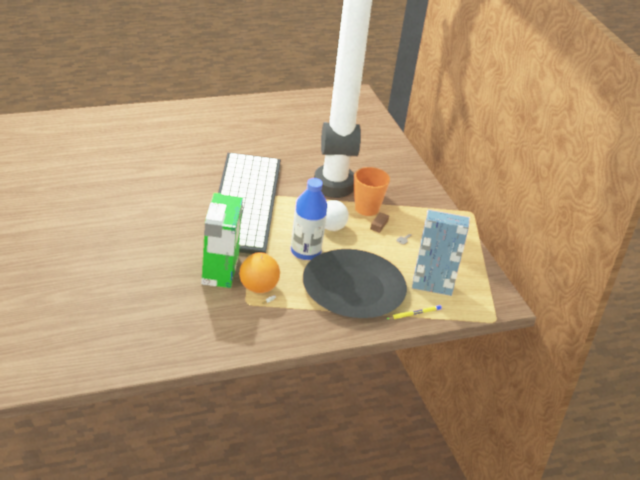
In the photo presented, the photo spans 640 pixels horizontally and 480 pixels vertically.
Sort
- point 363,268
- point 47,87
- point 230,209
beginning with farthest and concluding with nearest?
1. point 47,87
2. point 363,268
3. point 230,209

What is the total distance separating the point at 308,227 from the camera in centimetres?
221.8

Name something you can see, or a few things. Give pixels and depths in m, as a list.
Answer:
- box (221,240): 2.101 m
- block (379,222): 2.380 m

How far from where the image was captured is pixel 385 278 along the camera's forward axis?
88.28 inches

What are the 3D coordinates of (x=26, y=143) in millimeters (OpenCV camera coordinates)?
(-694, -228, 2499)

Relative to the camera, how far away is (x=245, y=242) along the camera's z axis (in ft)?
7.46

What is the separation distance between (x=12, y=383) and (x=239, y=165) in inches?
32.18

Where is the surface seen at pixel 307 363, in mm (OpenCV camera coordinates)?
(-24, 241, 2060)

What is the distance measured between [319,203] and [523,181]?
0.55m

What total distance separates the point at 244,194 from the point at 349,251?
293mm

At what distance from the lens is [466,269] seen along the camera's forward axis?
2310mm

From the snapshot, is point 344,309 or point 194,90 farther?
point 194,90

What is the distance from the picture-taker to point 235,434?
117.95 inches

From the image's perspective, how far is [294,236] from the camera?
2254 mm

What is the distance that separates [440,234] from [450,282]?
4.95 inches

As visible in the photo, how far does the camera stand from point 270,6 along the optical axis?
5132mm

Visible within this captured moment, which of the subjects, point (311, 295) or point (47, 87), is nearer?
point (311, 295)

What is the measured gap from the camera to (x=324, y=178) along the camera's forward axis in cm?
246.3
